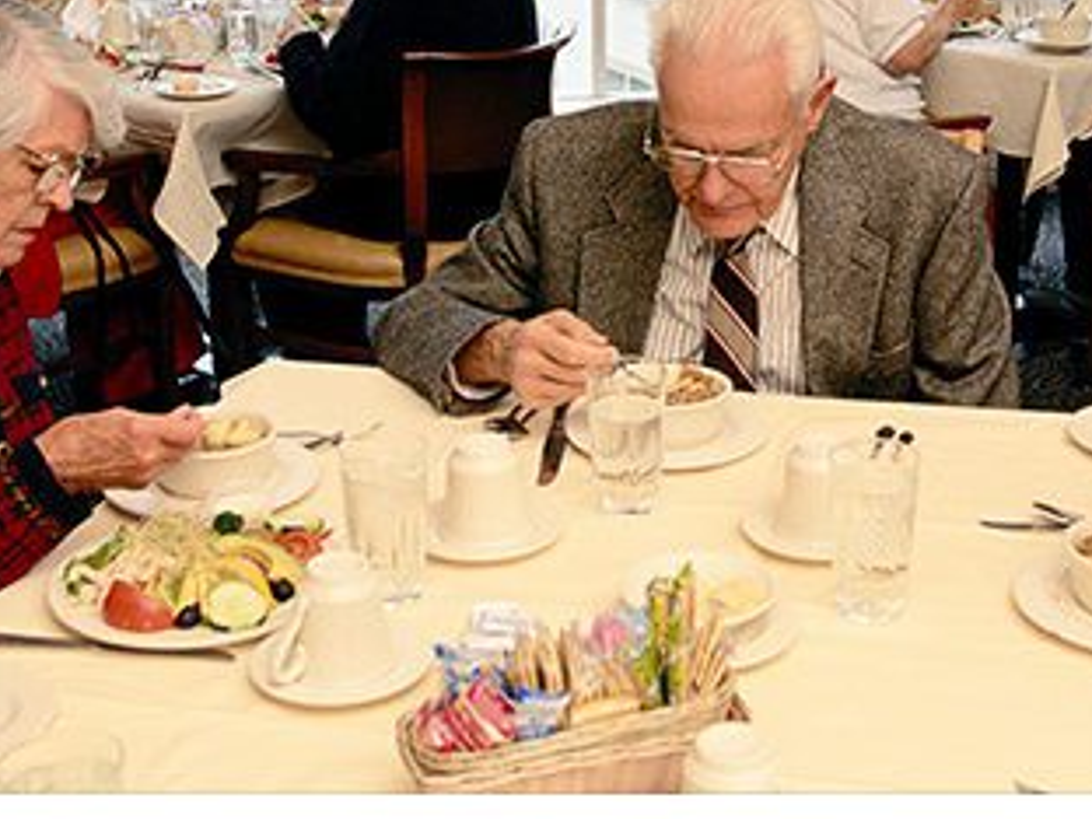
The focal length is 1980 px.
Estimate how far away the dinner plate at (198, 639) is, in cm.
168.8
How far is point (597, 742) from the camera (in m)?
1.338
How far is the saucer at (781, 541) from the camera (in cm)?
186.4
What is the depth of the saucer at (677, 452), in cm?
212.9
